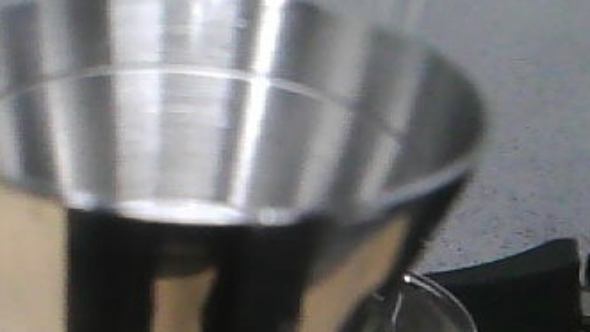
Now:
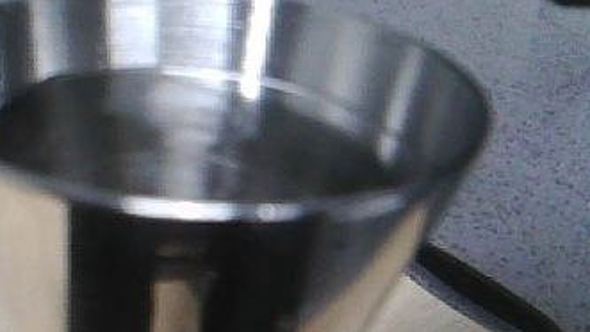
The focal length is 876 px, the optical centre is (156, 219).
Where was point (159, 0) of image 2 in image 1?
moved
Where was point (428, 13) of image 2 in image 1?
[523, 153]
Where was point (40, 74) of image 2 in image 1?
moved
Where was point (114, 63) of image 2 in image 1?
moved
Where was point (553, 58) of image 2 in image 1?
out of view
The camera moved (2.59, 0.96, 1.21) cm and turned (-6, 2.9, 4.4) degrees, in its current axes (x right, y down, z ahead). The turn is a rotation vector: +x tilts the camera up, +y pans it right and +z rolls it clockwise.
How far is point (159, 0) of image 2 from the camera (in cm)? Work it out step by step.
In image 1: it moved, so can't triangulate
Depth by eye ≈ 9.3 cm
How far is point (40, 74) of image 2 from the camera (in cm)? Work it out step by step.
In image 1: it moved, so can't triangulate
Depth by eye ≈ 9.3 cm
